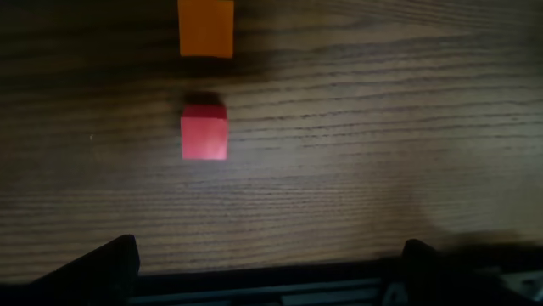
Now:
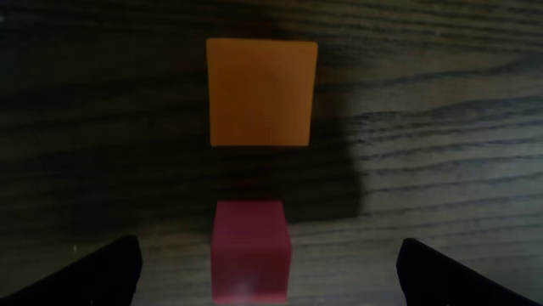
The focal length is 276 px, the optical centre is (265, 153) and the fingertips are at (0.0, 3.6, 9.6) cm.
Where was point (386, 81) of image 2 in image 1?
[284, 29]
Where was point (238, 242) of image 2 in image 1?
[197, 116]
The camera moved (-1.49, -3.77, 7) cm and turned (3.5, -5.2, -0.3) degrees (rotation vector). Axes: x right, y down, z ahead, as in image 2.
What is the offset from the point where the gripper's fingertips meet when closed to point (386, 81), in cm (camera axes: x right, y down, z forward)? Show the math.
Match in image 1: (284, 29)
Lens distortion: small
Without the rotation = (284, 29) rotated by (-3.5, 5.2, 0.3) degrees = (309, 48)
Shift in x = 309 − 386 = -77 px
Pixels from centre = 309 − 265 = 44 px
Depth = (focal length × move right − pixels from centre × move ahead) / shift = (276 × (-1.49) − 44 × 7) / (-77) = (-411.24 − 308) / (-77) = -719.24 / (-77) = 9.3 cm
Right of the camera = (x − centre x) × depth / focal length = (386 − 265) × 9.3 / 276 = 4.1 cm
Down from the camera = (y − centre y) × depth / focal length = (81 − 153) × 9.3 / 276 = -2.4 cm
Offset = (right, down, depth) − fingertips = (4.1, -2.4, 9.3) − (0.0, 3.6, 9.6) = (4.1, -6.0, -0.3) cm
Is that point where the fingertips would close? no
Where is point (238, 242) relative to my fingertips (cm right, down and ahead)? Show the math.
Match in image 1: (197, 116)
Lens distortion: small
Without the rotation = (197, 116) rotated by (-3.5, 5.2, 0.3) degrees = (224, 133)
Shift in y = 133 − 242 = -109 px
Pixels from centre = 133 − 153 = -20 px
Depth = (focal length × move down − pixels from centre × move ahead) / shift = (276 × (-3.77) − (-20) × 7) / (-109) = (-1040.52 − (-140)) / (-109) = -900.52 / (-109) = 8.3 cm
Right of the camera = (x − centre x) × depth / focal length = (238 − 265) × 8.3 / 276 = -0.8 cm
Down from the camera = (y − centre y) × depth / focal length = (242 − 153) × 8.3 / 276 = 2.7 cm
Offset = (right, down, depth) − fingertips = (-0.8, 2.7, 8.3) − (0.0, 3.6, 9.6) = (-0.8, -0.9, -1.3) cm
Is that point where the fingertips would close? maybe
